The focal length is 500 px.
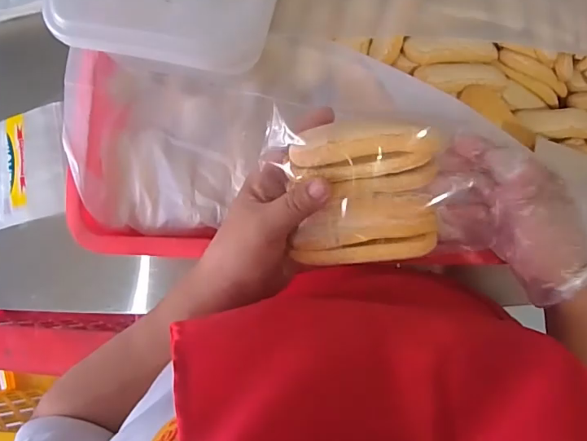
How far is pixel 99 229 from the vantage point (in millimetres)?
421

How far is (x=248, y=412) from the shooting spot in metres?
0.22

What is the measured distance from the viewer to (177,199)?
0.42 m

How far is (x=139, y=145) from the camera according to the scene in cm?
43.0

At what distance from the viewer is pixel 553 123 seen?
0.43 m

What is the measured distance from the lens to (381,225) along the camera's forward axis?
321 millimetres

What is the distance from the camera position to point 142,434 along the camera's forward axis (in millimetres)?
233

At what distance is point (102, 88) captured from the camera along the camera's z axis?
0.42 metres

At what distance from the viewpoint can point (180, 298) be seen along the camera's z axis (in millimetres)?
337
